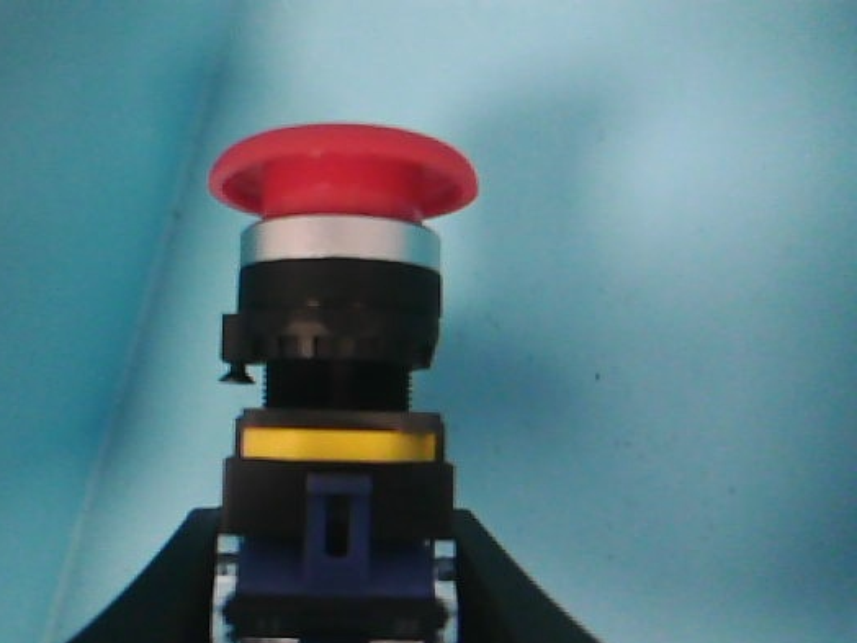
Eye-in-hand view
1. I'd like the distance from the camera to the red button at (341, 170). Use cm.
Its depth is about 11.0 cm.
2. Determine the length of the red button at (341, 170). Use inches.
1.5 in, roughly.
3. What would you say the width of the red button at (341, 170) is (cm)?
1.2 cm
